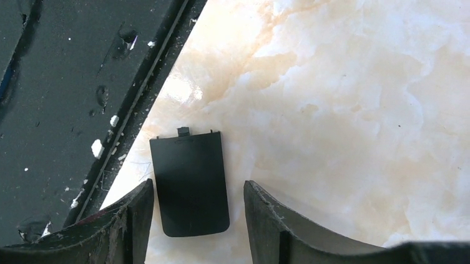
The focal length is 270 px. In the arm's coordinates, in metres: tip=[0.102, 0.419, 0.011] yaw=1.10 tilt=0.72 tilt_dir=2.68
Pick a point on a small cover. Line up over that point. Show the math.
Small cover: at (189, 181)
Going straight down, the gripper lands at: (198, 188)
Error right in the picture ≈ -0.005 m
Error up in the picture ≈ 0.003 m
Picture right, in the arm's axes = (cos(yaw), sin(yaw)) = (cos(1.10), sin(1.10)) = (0.454, 0.891)
Picture up, in the arm's axes = (-sin(yaw), cos(yaw)) = (-0.891, 0.454)
Move = error right * picture right + error up * picture up = -0.005 * (0.454, 0.891) + 0.003 * (-0.891, 0.454) = (-0.005, -0.003) m
New position = tip + move = (0.102, 0.419) + (-0.005, -0.003) = (0.097, 0.416) m
Length of the move = sqrt((-0.005)^2 + (-0.003)^2) = 0.006 m
Lined up before the move (within 0.02 m)? 0.006 < 0.02, so yes
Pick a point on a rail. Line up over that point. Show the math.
Rail: at (34, 93)
Going straight down, the gripper lands at: (198, 188)
Error right in the picture ≈ -0.088 m
Error up in the picture ≈ 0.051 m
Picture right, in the arm's axes = (cos(yaw), sin(yaw)) = (cos(1.10), sin(1.10)) = (0.454, 0.891)
Picture up, in the arm's axes = (-sin(yaw), cos(yaw)) = (-0.891, 0.454)
Move = error right * picture right + error up * picture up = -0.088 * (0.454, 0.891) + 0.051 * (-0.891, 0.454) = (-0.085, -0.055) m
New position = tip + move = (0.102, 0.419) + (-0.085, -0.055) = (0.017, 0.364) m
Length of the move = sqrt((-0.085)^2 + (-0.055)^2) = 0.101 m
Lined up before the move (within 0.02 m)? 0.101 >= 0.02, so no
